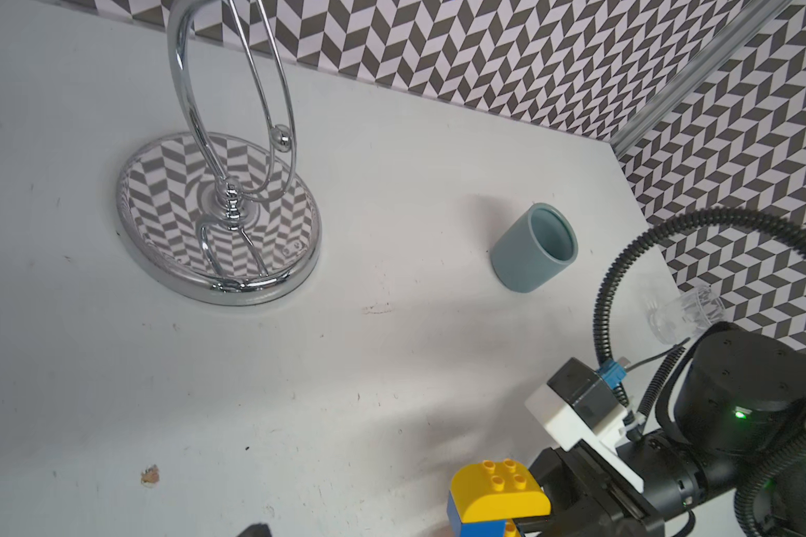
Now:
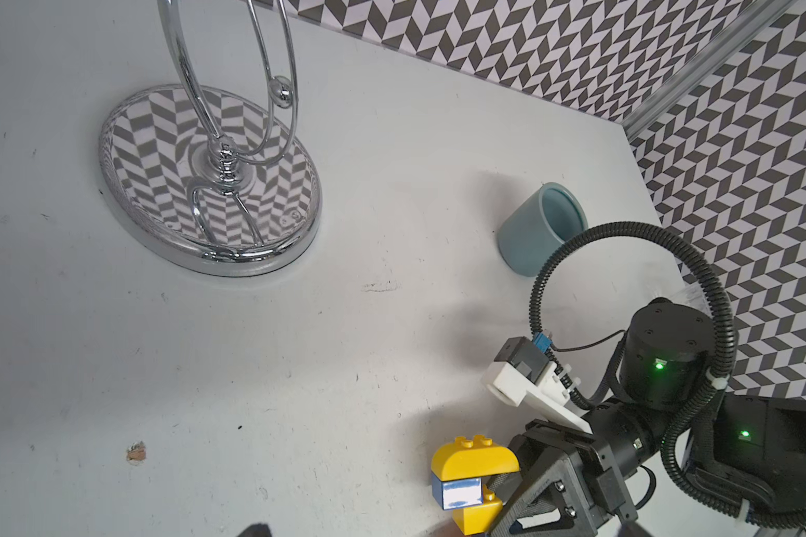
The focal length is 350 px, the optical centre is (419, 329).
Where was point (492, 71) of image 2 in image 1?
[480, 101]
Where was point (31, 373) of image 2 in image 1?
[54, 403]
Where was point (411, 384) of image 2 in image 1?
[411, 401]
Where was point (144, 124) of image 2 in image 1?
[156, 166]
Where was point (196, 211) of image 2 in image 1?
[204, 245]
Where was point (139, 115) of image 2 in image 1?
[151, 158]
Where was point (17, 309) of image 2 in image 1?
[42, 343]
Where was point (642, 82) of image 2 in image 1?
[627, 102]
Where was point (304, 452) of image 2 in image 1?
[309, 470]
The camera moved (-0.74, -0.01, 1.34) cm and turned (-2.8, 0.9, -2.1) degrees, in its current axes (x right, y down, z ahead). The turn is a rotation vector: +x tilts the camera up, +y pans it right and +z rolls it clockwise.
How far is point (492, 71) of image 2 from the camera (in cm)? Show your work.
Match in image 1: (480, 101)
Lens distortion: small, but non-square pixels can throw off triangulation
Estimated depth ≈ 53.3 cm
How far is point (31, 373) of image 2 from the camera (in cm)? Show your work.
Match in image 1: (54, 403)
Lens distortion: small
Without the rotation = (54, 403) rotated by (2.8, -0.9, 2.1) degrees = (43, 373)
Disparity in x = 43 − 31 = 12 px
Pixels from centre = 43 − 419 = -376 px
Depth = (focal length × move right − pixels from centre × move ahead) / disparity = (350 × (-0.74) − (-376) × 1.34) / 12 = (-259 − (-503.84)) / 12 = 244.84 / 12 = 20.4 cm
